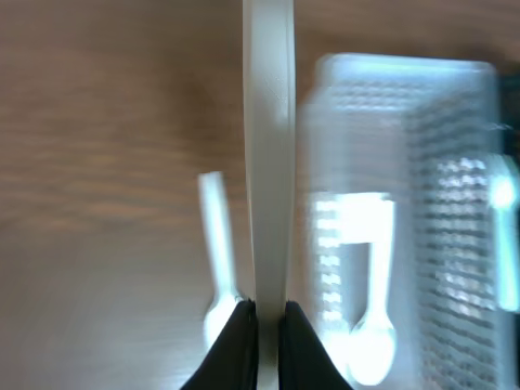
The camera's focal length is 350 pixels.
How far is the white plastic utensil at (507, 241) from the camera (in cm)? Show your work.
Physical size ≈ 15.4 cm
Edge pixels: (507, 157), (508, 311)
Apparent size = sqrt((508 - 507)^2 + (311 - 157)^2) = 154 px
Distance = focal length * physical size / apparent size = 350 * 15.4 / 154 = 35.0 cm
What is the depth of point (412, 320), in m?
0.33
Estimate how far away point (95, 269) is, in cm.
27.6
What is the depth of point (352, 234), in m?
0.33
